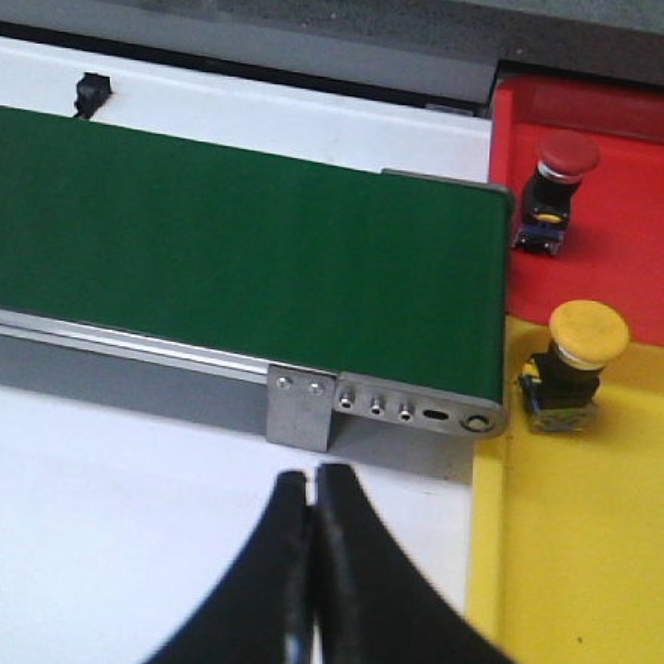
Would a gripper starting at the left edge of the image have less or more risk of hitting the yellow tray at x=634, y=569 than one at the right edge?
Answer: less
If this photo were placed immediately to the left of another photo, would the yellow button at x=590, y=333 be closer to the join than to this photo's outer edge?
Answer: yes
